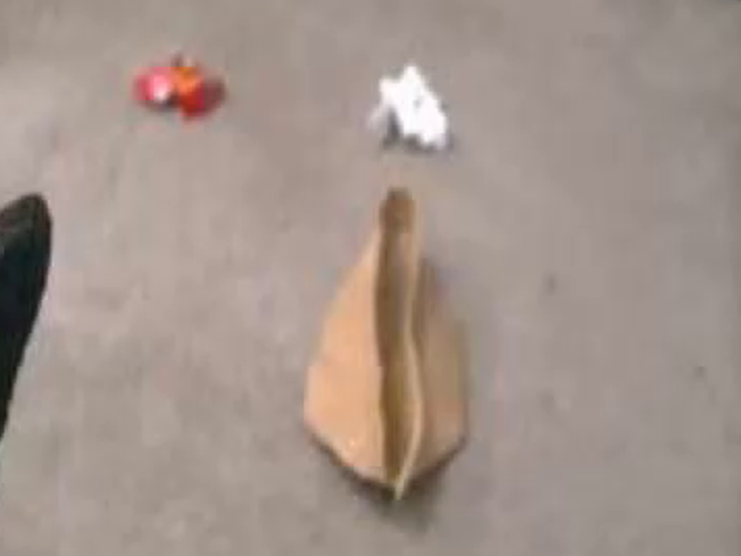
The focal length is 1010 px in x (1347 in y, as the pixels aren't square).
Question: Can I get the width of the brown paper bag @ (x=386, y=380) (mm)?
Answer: 98 mm

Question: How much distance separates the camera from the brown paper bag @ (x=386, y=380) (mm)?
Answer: 634 mm

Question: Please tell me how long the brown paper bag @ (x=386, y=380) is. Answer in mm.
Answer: 185 mm

